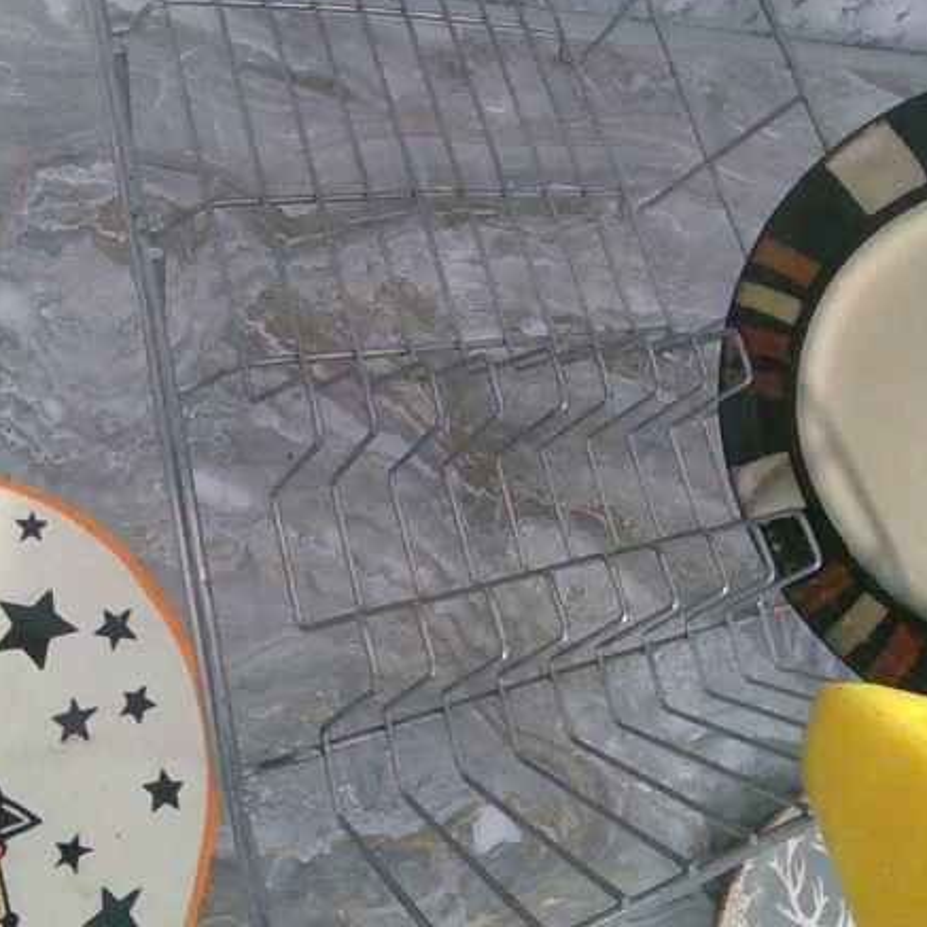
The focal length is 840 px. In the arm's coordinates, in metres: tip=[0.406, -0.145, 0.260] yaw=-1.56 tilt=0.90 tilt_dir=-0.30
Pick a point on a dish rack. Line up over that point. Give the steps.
Dish rack: at (544, 724)
Going straight down, the gripper lands at: (159, 755)
Offset right in the image ~ 0.165 m
Offset up in the image ~ 0.013 m
Image right, in the arm's axes = (cos(yaw), sin(yaw)) = (cos(-1.56), sin(-1.56)) = (0.011, -1.000)
Image up, in the arm's axes = (-sin(yaw), cos(yaw)) = (1.000, 0.011)
Move = offset right * image right + offset up * image up = 0.165 * (0.011, -1.000) + 0.013 * (1.000, 0.011) = (0.015, -0.165) m
Target = tip + move = (0.406, -0.145) + (0.015, -0.165) = (0.421, -0.310) m
Length of the move = sqrt(0.015**2 + (-0.165)**2) = 0.166 m
Lined up before the move (within 0.02 m)? 0.166 >= 0.02, so no
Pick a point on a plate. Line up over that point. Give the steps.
Plate: at (883, 374)
Going straight down, the gripper lands at: (159, 755)
Offset right in the image ~ 0.244 m
Offset up in the image ~ 0.134 m
Image right, in the arm's axes = (cos(yaw), sin(yaw)) = (cos(-1.56), sin(-1.56)) = (0.011, -1.000)
Image up, in the arm's axes = (-sin(yaw), cos(yaw)) = (1.000, 0.011)
Move = offset right * image right + offset up * image up = 0.244 * (0.011, -1.000) + 0.134 * (1.000, 0.011) = (0.137, -0.243) m
Target = tip + move = (0.406, -0.145) + (0.137, -0.243) = (0.543, -0.388) m
Length of the move = sqrt(0.137**2 + (-0.243)**2) = 0.279 m
Lined up before the move (within 0.02 m)? 0.279 >= 0.02, so no
